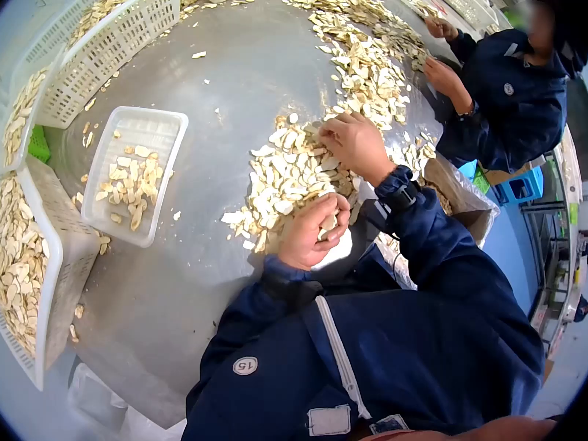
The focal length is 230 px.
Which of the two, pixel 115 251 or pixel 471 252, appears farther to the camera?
pixel 115 251

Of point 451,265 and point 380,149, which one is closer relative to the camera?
point 451,265

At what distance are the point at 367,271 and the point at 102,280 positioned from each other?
55.6 centimetres

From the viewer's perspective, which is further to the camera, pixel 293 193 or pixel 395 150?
pixel 395 150

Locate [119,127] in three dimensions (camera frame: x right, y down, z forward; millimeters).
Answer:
(-380, -201, 354)

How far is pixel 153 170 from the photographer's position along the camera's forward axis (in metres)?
0.36

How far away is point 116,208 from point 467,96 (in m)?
0.85

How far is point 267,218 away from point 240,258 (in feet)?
0.29

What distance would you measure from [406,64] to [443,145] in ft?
0.94

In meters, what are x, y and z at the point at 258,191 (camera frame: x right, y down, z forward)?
(-0.062, -0.052, 0.393)

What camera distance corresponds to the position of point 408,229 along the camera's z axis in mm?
328

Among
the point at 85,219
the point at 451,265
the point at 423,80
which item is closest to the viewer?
the point at 451,265

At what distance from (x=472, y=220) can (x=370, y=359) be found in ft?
2.72

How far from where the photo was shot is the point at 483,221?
0.59 m

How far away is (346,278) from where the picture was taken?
417 millimetres

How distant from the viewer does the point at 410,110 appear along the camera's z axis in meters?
0.47

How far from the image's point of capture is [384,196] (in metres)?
0.34

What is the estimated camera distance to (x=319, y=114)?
430 millimetres

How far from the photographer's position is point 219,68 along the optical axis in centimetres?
39.7

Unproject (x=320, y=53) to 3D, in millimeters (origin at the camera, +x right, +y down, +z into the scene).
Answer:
(71, -398, 434)

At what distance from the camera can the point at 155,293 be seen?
37.0 cm

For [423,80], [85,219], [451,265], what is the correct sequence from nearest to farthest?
1. [451,265]
2. [85,219]
3. [423,80]

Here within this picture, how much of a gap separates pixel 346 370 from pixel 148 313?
39.6 centimetres
